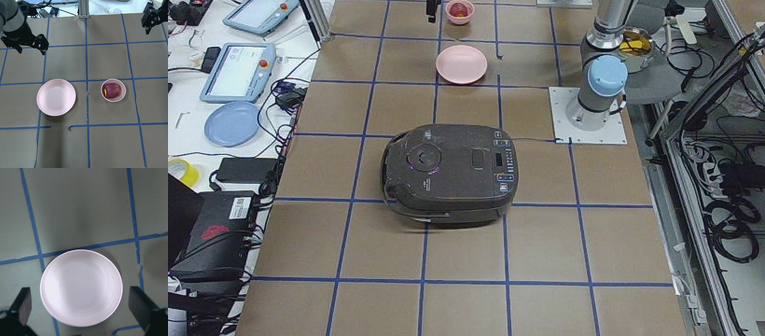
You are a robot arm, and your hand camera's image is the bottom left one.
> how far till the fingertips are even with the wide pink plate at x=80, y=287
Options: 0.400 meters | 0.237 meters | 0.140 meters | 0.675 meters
0.237 meters
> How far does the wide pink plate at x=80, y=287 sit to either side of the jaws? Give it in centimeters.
right by 1.6 centimeters
